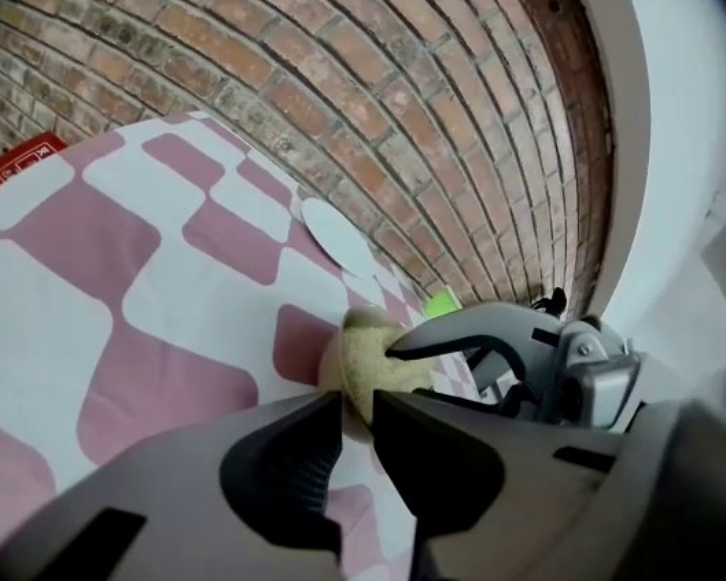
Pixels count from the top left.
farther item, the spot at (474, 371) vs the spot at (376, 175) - the spot at (474, 371)
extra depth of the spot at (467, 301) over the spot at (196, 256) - 22.2 in
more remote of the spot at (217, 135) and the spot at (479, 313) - the spot at (217, 135)
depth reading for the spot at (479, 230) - 18.6 in
